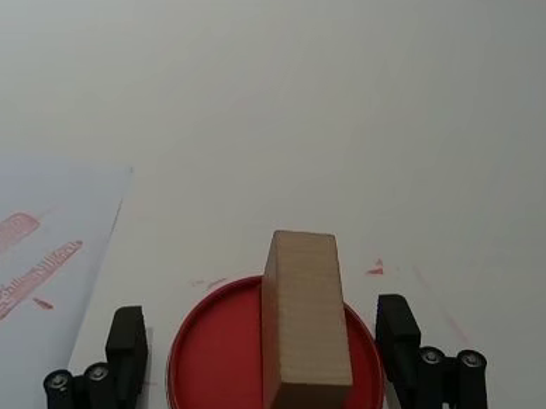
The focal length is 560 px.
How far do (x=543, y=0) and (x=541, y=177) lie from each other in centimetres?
14.1

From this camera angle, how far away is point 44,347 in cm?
17.9

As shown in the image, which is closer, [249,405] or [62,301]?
[249,405]

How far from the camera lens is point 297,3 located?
1.010 ft

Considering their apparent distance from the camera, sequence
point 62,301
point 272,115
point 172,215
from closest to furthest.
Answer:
point 62,301 → point 172,215 → point 272,115

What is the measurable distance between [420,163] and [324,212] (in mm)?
53

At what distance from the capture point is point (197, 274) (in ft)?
0.660

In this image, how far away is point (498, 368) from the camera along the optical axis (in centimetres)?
18.7

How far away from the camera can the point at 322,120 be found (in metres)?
0.256

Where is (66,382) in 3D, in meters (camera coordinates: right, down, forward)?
(-0.055, 0.048, 0.147)

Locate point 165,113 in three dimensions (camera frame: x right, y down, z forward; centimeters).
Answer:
(-4.9, -4.2, 25.1)

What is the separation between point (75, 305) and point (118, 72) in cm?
12.4

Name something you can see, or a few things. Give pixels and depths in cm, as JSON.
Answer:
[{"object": "wooden stamp", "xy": [303, 323], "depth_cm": 14.4}]

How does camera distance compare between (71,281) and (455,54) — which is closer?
(71,281)

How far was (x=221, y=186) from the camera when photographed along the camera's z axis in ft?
0.753

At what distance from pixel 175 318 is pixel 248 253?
0.123 feet

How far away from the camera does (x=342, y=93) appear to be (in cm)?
26.8

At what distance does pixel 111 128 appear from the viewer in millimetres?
243
